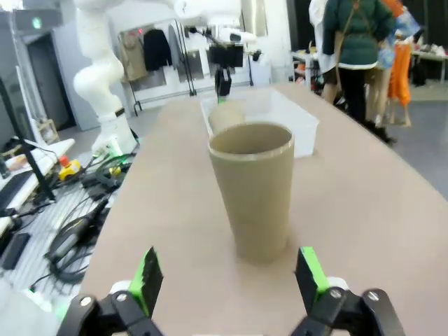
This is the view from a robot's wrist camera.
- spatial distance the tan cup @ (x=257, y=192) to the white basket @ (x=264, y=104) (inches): 20.6
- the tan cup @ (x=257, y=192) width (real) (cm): 6.9
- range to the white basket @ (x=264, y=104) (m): 0.698
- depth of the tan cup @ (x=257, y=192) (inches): 9.2
